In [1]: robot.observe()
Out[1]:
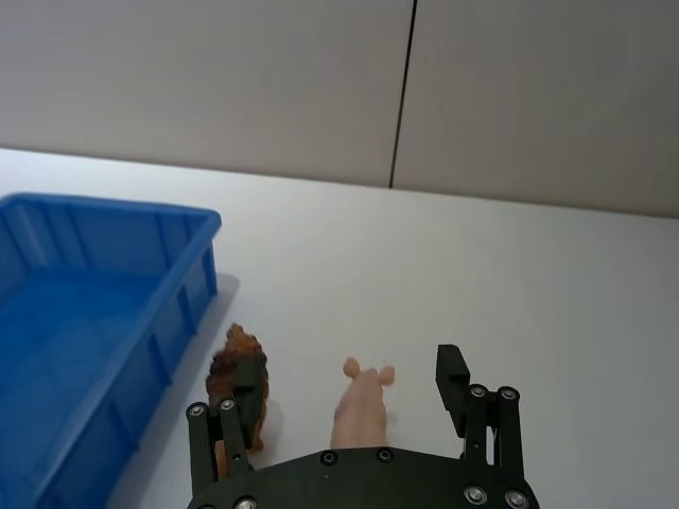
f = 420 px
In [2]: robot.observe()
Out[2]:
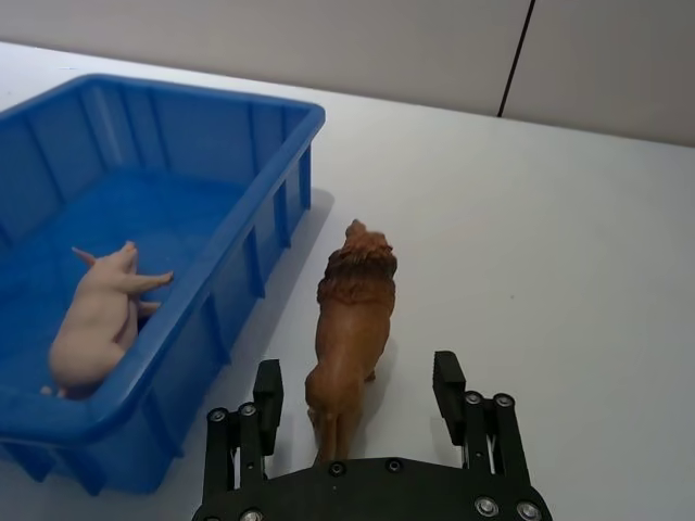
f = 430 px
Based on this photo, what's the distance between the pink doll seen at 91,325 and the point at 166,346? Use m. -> 0.065 m
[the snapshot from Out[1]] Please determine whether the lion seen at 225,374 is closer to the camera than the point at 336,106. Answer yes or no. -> Yes
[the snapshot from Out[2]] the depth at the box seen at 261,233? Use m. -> About 0.226 m.
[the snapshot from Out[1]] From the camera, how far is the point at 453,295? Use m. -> The point at 453,295 sits about 0.379 m away.
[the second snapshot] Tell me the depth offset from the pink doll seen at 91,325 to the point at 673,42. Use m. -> The point at 673,42 sits 0.205 m further back.
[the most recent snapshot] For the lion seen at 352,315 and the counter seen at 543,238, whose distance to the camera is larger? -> The counter is the farther one.
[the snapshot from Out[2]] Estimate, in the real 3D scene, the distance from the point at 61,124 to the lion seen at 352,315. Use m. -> My estimate is 0.245 m.
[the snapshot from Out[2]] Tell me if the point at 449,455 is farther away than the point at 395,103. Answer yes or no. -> No
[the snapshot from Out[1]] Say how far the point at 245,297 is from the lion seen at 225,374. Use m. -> That's roughly 0.146 m.
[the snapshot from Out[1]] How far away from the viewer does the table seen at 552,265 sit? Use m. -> The depth is 0.422 m.
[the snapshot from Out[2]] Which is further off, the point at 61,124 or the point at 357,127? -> The more distant is the point at 357,127.
